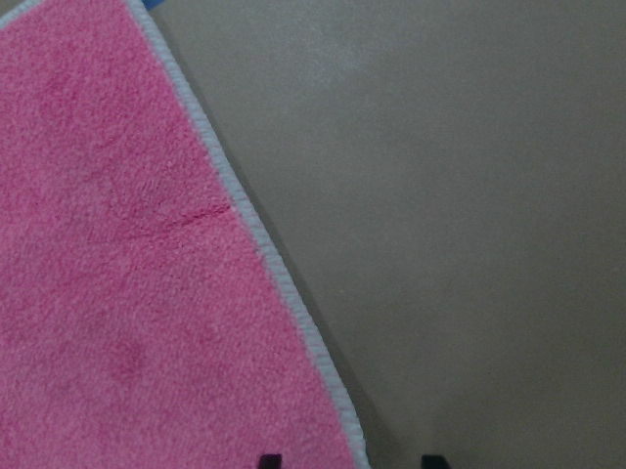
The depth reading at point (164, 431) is 17 cm.
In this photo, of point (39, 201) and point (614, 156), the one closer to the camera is point (614, 156).
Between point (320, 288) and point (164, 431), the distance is 8 cm.
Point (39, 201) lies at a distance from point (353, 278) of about 14 cm.
